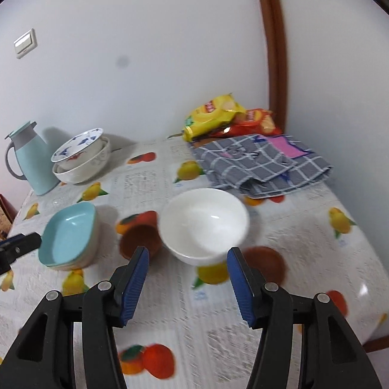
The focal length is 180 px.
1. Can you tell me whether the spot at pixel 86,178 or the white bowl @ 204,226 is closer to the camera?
white bowl @ 204,226
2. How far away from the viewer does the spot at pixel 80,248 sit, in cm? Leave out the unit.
28.5
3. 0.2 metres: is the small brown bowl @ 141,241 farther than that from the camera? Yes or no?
Yes
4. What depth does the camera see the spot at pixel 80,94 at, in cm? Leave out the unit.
44.5
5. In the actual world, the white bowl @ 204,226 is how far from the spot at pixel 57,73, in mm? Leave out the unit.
635
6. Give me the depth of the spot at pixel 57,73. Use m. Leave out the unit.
0.365
